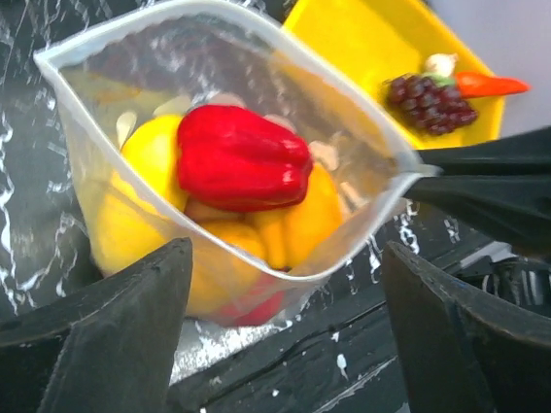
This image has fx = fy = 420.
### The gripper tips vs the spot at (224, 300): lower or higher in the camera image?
Higher

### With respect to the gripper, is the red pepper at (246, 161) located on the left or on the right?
Left

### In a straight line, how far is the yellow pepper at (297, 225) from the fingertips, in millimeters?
134 millimeters

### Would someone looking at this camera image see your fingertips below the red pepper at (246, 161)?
Yes

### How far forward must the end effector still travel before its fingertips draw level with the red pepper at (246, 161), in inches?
4.0 inches

